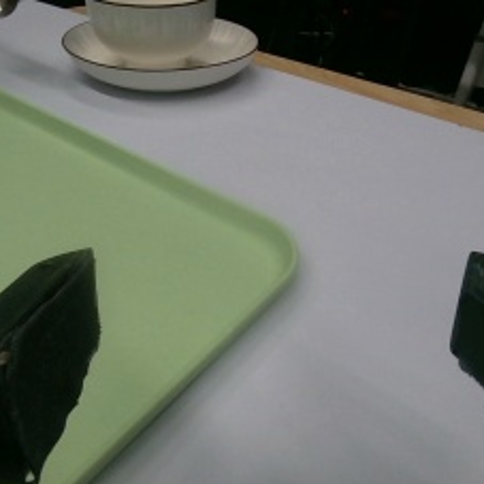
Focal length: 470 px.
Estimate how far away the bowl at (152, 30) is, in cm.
39.7
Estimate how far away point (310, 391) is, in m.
0.186
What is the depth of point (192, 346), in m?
0.199
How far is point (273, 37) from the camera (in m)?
1.585
